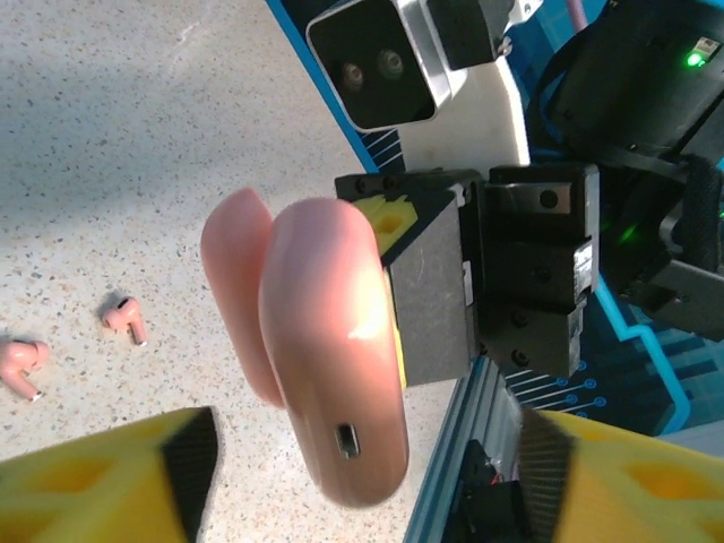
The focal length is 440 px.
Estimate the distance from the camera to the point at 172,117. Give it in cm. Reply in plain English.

The distance from the camera to the point at 172,117 is 39 cm.

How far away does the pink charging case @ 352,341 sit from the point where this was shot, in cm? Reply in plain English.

The z-distance from the camera to the pink charging case @ 352,341 is 8 cm.

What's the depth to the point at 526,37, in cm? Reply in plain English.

The camera is separated from the point at 526,37 by 59 cm.

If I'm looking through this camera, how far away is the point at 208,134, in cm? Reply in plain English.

The point at 208,134 has a depth from the camera of 42 cm.

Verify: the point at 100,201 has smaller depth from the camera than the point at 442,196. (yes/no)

No.

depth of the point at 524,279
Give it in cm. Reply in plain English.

The point at 524,279 appears at a camera distance of 14 cm.

